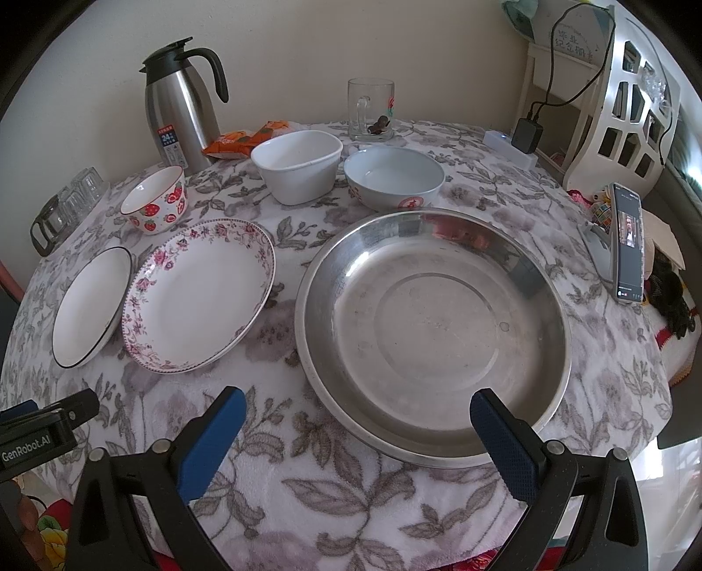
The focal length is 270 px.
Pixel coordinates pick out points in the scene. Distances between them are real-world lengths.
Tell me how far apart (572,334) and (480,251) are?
13.6 centimetres

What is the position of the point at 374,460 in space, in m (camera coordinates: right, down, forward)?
(0.013, 0.106, 0.169)

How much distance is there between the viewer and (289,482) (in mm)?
159

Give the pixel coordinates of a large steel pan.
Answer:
[431, 336]

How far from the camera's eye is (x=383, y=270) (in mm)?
255

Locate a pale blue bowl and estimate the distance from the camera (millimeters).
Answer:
(393, 178), 308 millimeters

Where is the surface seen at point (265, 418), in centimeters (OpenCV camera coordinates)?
(-6.9, 8.3, 18.4)

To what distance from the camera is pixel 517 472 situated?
61 mm

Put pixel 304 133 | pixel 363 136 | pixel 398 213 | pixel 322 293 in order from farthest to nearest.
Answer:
pixel 363 136 → pixel 304 133 → pixel 398 213 → pixel 322 293

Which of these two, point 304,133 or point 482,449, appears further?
point 304,133

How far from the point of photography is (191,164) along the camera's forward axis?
1.216 feet

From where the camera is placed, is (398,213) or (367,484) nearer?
(367,484)

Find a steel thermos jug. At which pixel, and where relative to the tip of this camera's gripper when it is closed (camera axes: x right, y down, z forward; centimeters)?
[182,109], offset (-29.2, -37.1, 15.7)

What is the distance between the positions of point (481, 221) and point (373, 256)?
12.0 cm

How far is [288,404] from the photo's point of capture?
191 mm

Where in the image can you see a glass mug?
(370, 109)

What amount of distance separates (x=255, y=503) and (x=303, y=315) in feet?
0.485

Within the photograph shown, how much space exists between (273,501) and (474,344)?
0.203m

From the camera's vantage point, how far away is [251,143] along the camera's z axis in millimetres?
374

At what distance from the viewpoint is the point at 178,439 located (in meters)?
0.065

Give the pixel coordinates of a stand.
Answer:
(600,254)

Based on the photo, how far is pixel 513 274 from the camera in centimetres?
23.6
